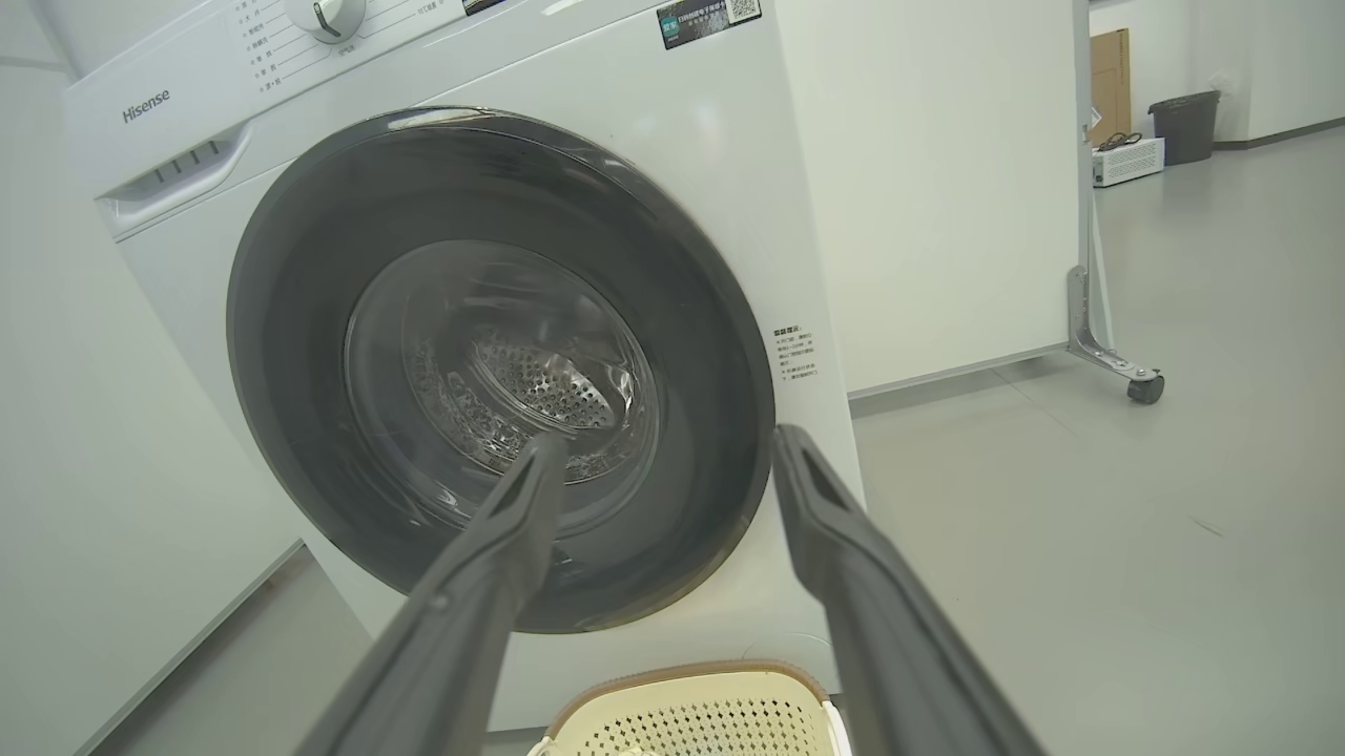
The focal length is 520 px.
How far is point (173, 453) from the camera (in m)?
1.037
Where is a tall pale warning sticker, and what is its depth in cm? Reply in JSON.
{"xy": [795, 353], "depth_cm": 42.5}
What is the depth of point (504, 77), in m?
0.366
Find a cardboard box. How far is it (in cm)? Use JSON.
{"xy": [1109, 43], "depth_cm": 254.0}
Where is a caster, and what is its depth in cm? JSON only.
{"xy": [1146, 390], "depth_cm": 92.3}
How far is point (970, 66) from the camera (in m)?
0.897
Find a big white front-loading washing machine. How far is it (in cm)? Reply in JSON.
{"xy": [459, 218], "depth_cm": 39.4}
